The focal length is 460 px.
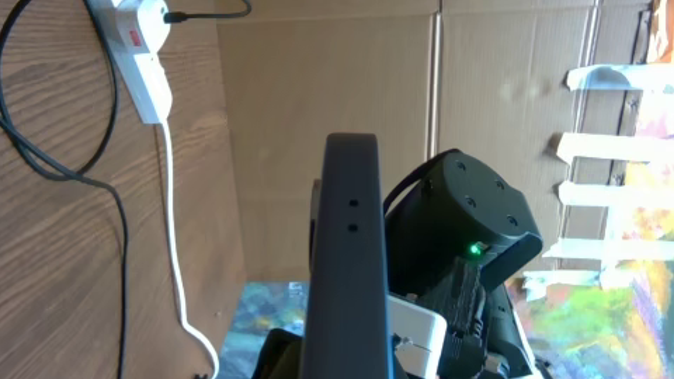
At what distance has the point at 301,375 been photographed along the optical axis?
0.218 ft

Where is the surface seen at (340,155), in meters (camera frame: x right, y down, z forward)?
(0.001, -0.008, 0.111)

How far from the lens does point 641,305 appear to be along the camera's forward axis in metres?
1.14

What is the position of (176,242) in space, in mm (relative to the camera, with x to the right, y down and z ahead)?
(-232, 76, 647)

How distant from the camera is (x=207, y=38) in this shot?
848mm

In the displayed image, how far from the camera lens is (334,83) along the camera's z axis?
0.96m

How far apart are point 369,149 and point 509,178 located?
987mm

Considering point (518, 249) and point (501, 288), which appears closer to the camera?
point (518, 249)

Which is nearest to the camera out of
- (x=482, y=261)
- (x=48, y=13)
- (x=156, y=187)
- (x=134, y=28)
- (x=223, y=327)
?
(x=482, y=261)

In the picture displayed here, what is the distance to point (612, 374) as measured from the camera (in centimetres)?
120.5

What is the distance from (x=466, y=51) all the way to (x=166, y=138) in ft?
2.07

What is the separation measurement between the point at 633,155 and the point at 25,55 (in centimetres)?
110.5

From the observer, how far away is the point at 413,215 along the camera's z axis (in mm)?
239

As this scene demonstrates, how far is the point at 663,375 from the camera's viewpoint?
1202 mm

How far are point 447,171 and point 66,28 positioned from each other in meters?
0.37

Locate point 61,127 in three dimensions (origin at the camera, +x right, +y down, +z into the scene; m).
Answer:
(-0.241, -0.055, 0.388)

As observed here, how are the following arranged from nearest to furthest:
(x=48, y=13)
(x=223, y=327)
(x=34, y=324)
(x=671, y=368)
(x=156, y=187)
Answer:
(x=34, y=324) < (x=48, y=13) < (x=156, y=187) < (x=223, y=327) < (x=671, y=368)

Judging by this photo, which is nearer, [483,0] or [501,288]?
[501,288]

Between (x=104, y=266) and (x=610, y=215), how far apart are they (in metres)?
1.05

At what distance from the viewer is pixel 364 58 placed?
944 mm

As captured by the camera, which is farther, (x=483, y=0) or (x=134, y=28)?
(x=483, y=0)

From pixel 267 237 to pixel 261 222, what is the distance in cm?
4.2

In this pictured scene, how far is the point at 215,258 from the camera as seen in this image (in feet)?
2.74
